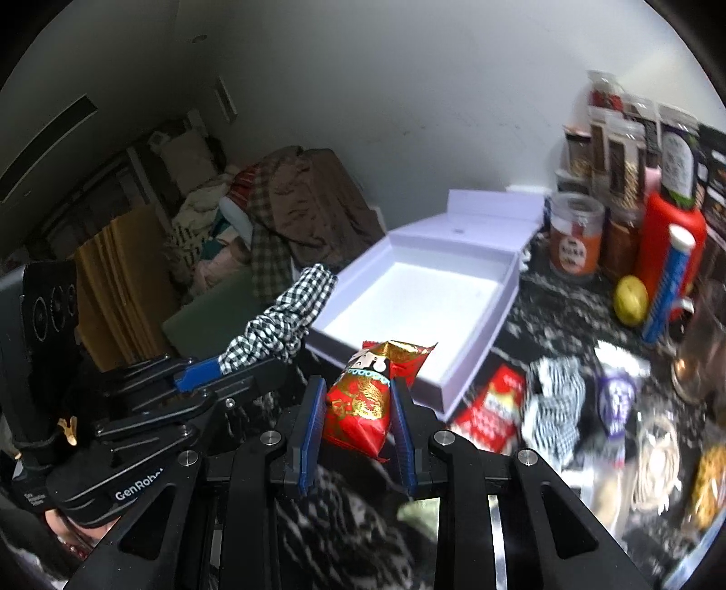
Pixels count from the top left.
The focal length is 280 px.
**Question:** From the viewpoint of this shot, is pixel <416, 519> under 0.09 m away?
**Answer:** No.

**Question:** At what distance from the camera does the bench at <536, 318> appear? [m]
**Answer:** Approximately 0.301 m.

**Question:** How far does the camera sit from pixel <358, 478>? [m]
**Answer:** Approximately 0.227 m.

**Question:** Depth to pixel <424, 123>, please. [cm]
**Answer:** Approximately 60.4 cm.

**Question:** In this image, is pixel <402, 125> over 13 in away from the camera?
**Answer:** Yes.

